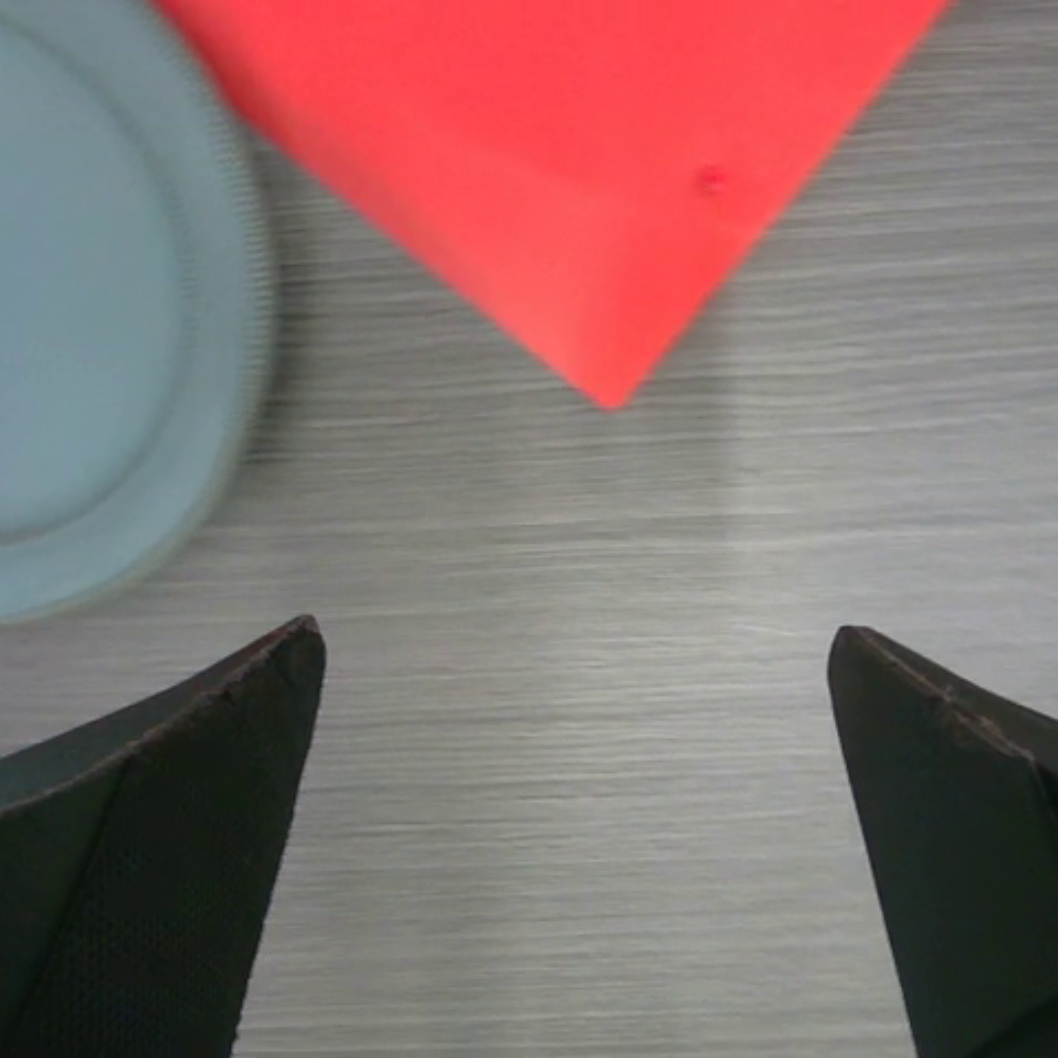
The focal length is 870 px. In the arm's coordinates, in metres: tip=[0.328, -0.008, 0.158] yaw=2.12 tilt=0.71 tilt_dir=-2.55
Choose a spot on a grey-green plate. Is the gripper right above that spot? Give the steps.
Grey-green plate: pixel (29, 309)
Spot straight below the gripper: (603, 516)
Gap right in the picture ≈ -0.184 m
Gap up in the picture ≈ 0.068 m
Picture right, in the arm's axes = (cos(yaw), sin(yaw)) = (cos(2.12), sin(2.12)) = (-0.522, 0.853)
Picture up, in the arm's axes = (-sin(yaw), cos(yaw)) = (-0.853, -0.522)
Move = gap right · picture right + gap up · picture up = -0.184 · (-0.522, 0.853) + 0.068 · (-0.853, -0.522) = (0.038, -0.192) m
Target = tip + move = (0.328, -0.008) + (0.038, -0.192) = (0.366, -0.200) m
Length of the move = √(0.038² + (-0.192)²) = 0.196 m
Lined up (within 0.02 m)? 0.196 ≥ 0.02, so no
